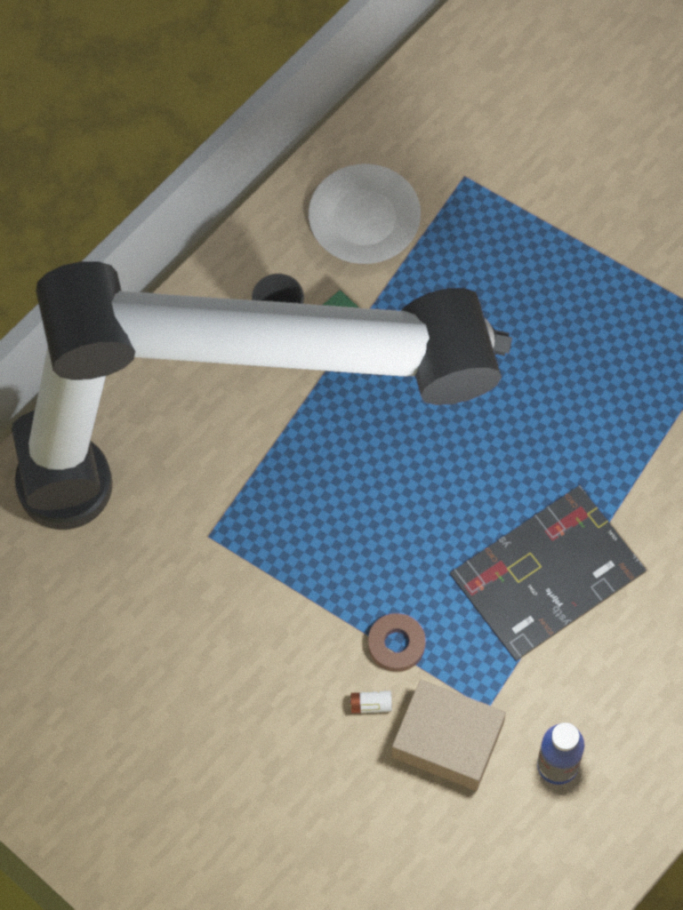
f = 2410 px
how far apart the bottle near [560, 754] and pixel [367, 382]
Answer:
approx. 0.58 m
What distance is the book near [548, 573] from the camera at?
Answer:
approx. 3.04 m
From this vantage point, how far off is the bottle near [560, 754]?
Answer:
approx. 2.85 m
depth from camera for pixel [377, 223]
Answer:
approx. 3.23 m
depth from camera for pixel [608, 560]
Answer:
approx. 3.04 m
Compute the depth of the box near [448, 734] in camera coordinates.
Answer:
approx. 2.92 m
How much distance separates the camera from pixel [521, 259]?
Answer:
approx. 3.21 m
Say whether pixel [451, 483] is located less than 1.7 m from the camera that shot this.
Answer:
no
